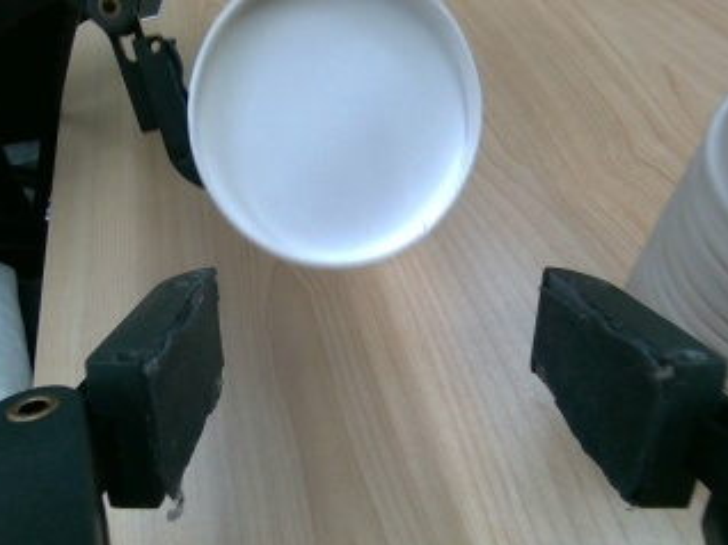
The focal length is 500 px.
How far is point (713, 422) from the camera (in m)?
0.066
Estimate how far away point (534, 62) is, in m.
0.283
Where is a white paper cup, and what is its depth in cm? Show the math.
Position in the image: (333, 117)
Opposite edges: (191, 133), (477, 133)
Apparent size = 477 - 191 = 286 px
Actual size ≈ 5.5 cm
Depth = focal length × actual size / apparent size = 500 × 5.5 / 286 = 9.6 cm
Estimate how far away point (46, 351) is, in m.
0.242
